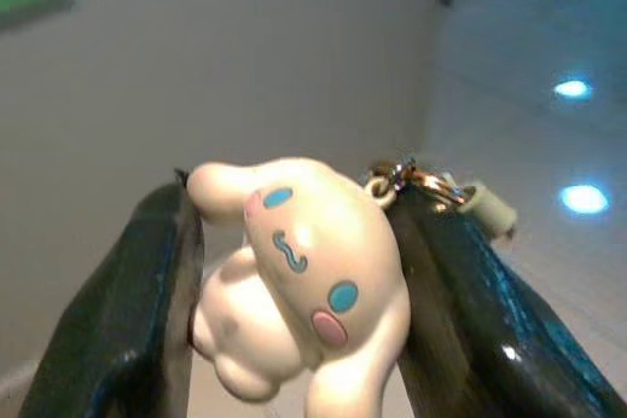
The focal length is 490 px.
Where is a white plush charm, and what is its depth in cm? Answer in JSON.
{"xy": [312, 292], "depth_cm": 7.1}
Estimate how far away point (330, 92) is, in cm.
86.0
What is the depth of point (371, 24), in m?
0.844
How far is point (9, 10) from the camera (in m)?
0.536
